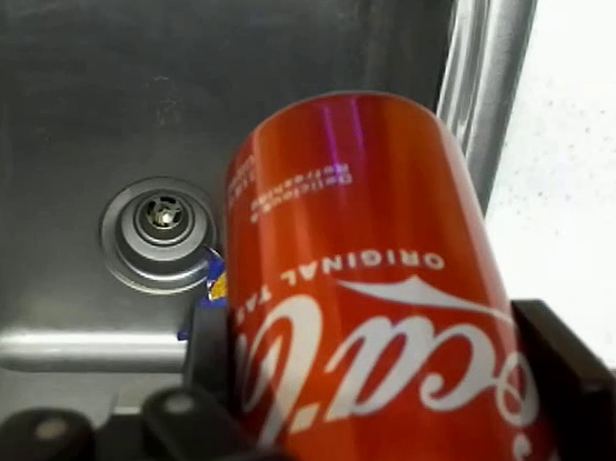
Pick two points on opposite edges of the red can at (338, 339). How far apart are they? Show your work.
Real span ≈ 5.1 cm
Opposite edges: (236, 372), (503, 287)
Span in pixels = sqrt((503 - 236)^2 + (372 - 287)^2) = 280 px
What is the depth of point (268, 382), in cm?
14.1
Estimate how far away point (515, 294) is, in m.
0.636
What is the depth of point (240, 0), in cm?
62.6
